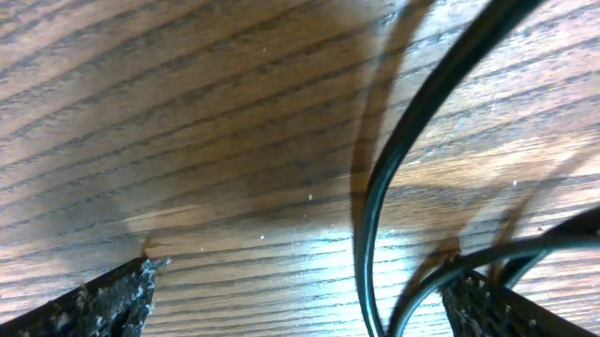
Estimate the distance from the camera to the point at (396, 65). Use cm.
6.9 cm
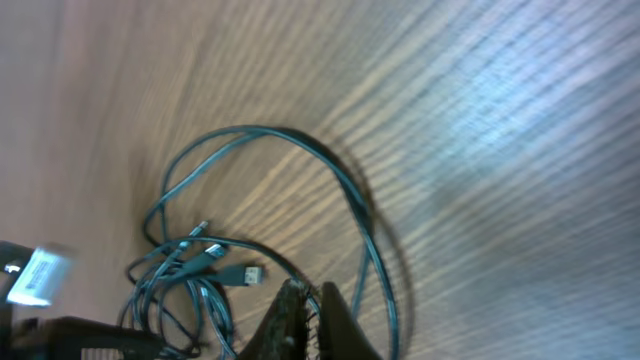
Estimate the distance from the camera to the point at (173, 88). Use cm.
27.9 cm
